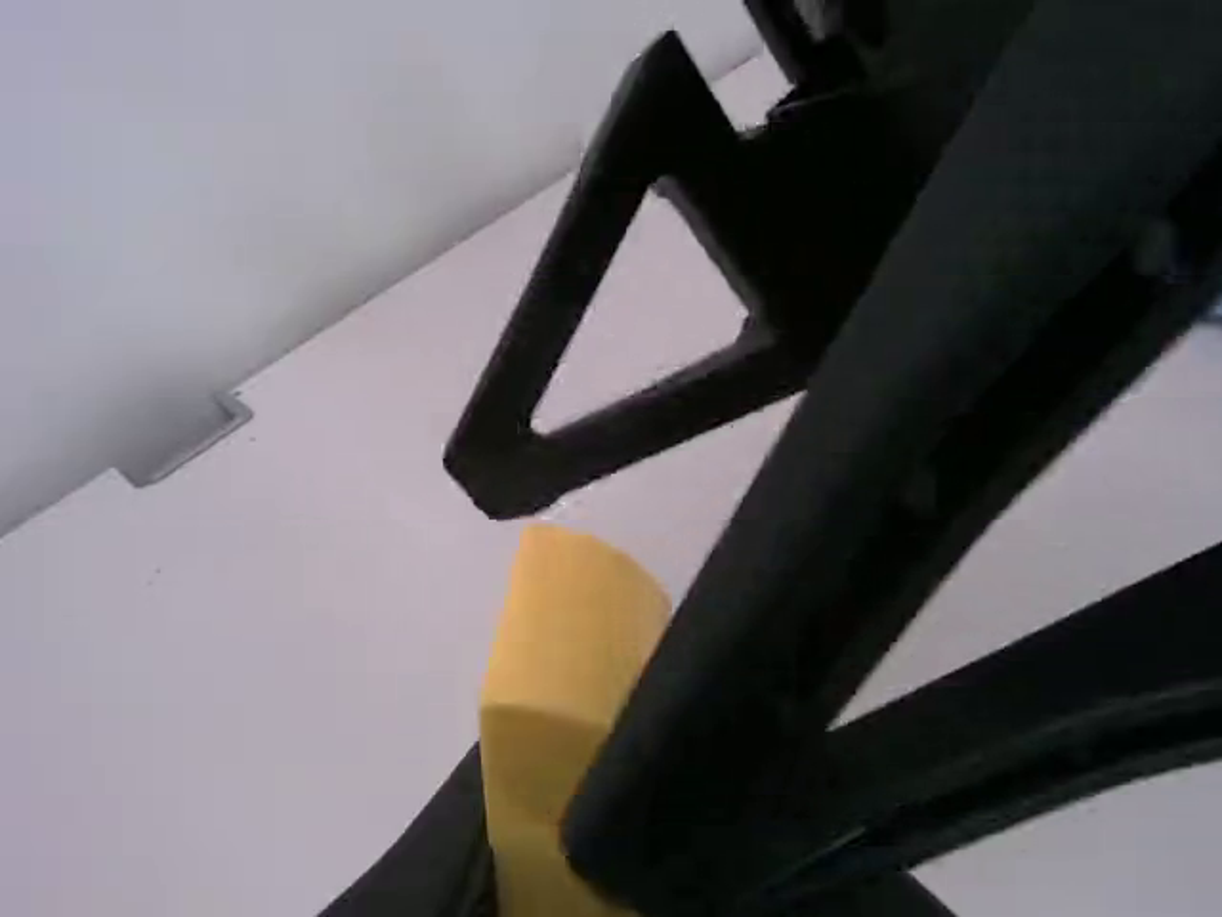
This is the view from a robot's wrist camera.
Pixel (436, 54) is 0.10 m above the table.
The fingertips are 0.16 m off the table.
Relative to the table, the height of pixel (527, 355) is 0.18 m.
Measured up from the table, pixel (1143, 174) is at 0.24 m.
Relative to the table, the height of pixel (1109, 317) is 0.23 m.
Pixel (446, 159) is 0.04 m above the table.
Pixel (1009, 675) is 0.20 m above the table.
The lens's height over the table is 0.26 m.
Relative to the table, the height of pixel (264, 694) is 0.00 m.
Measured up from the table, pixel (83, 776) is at 0.00 m.
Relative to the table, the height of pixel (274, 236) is 0.05 m.
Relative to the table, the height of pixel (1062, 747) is 0.20 m.
